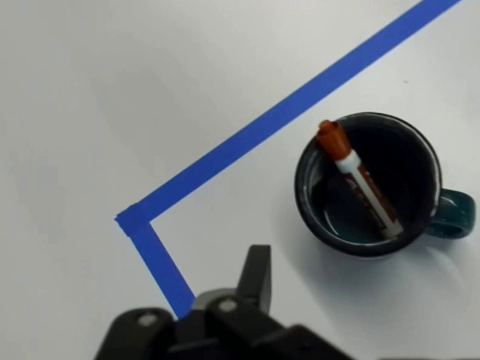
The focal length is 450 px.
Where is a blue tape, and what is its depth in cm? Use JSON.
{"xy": [134, 219], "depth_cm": 42.7}
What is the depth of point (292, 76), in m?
0.436
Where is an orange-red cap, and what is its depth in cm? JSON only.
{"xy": [332, 138], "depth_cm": 30.3}
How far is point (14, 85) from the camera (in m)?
0.476
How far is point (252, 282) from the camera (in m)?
0.129
